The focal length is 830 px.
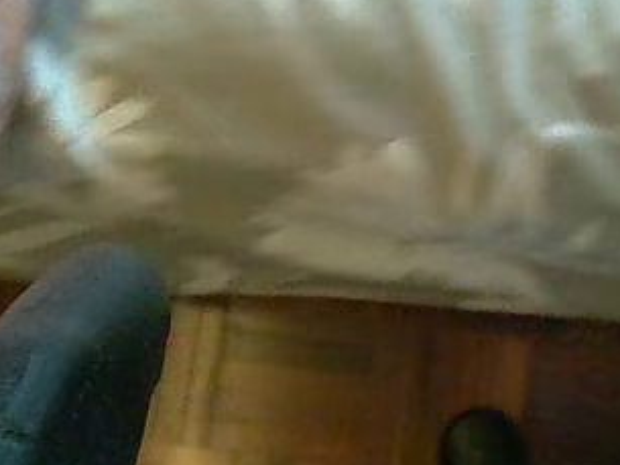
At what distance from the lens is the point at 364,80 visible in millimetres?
262

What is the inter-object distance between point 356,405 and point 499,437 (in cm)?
12.1

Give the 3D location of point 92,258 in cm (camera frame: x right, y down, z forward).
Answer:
(-2.5, 0.3, 9.7)

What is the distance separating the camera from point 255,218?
32.3cm

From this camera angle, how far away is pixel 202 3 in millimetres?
265

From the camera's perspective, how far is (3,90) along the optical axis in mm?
268

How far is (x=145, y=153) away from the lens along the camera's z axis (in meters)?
0.30

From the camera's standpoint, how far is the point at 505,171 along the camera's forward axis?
0.881 feet

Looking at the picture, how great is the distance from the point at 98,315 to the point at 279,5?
0.634ft

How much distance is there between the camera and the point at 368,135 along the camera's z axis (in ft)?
0.89

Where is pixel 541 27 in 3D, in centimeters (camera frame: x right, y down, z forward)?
(7.0, -6.2, 24.2)

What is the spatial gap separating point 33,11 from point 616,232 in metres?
0.21

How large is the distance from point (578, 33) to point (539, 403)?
47.9 centimetres

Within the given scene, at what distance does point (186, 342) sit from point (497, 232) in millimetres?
458

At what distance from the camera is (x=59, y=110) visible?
0.28 metres

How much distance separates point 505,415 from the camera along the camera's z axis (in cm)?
65.7

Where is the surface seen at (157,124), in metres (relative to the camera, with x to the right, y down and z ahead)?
(-0.053, -0.037, 0.289)

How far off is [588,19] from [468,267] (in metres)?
0.13
